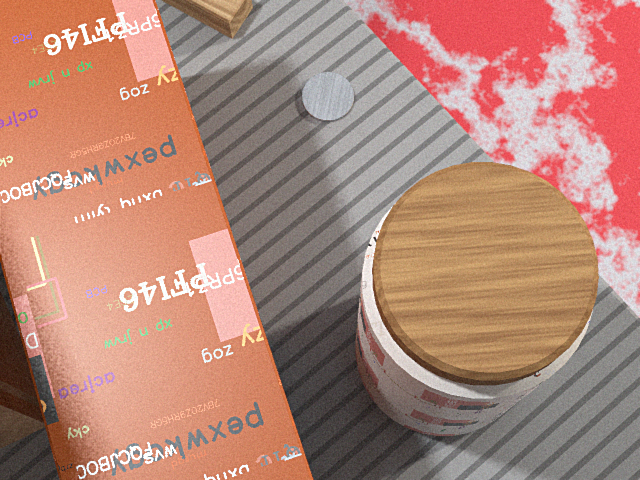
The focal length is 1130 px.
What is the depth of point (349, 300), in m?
0.474
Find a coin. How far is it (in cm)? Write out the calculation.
Pixel: (327, 96)
Opposite edges: (302, 97), (353, 97)
Size in the image = 353 − 302 = 51 px
Physical size ≈ 2.2 cm
Depth = focal length × physical size / size in the image = 1130 × 2.2 / 51 = 48.7 cm
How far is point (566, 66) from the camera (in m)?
1.161
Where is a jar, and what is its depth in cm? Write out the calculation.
Pixel: (472, 296)
Opposite edges: (396, 203), (537, 385)
Size in the image = √((537 − 396)² + (385 − 203)²) = 230 px
Physical size ≈ 6.8 cm
Depth = focal length × physical size / size in the image = 1130 × 6.8 / 230 = 33.4 cm
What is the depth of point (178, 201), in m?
0.319
